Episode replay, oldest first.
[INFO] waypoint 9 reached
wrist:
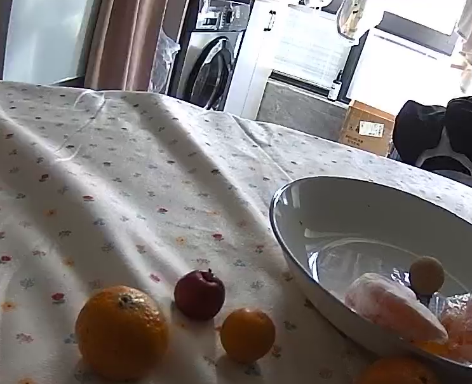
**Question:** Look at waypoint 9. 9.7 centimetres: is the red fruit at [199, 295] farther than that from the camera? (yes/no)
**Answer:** yes

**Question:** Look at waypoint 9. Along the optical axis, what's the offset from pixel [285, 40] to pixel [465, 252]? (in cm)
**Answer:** -252.0 centimetres

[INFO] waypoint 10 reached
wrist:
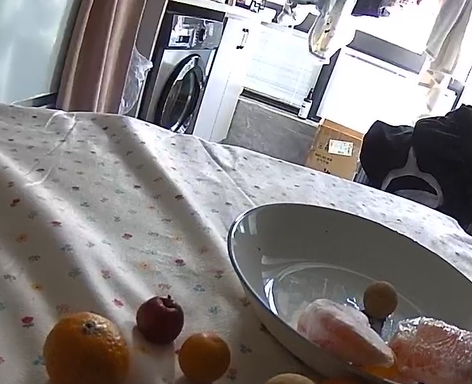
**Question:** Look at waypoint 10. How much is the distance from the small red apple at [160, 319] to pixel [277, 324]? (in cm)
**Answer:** 6.0 centimetres

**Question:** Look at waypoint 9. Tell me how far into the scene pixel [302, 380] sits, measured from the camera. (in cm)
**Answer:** 20.6 centimetres

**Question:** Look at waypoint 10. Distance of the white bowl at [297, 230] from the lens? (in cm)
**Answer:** 35.7 centimetres

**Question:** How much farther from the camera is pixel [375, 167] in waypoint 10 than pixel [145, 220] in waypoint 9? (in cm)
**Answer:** 101.9 centimetres

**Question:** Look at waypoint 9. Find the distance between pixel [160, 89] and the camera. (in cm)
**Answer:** 162.6 centimetres

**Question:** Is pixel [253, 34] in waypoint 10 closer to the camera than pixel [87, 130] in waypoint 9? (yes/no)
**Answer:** no

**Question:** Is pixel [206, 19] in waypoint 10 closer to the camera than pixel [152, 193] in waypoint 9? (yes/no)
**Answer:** no

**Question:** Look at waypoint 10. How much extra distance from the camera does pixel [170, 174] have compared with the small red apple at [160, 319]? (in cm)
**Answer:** 19.7 centimetres

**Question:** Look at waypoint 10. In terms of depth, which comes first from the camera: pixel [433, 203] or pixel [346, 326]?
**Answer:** pixel [346, 326]

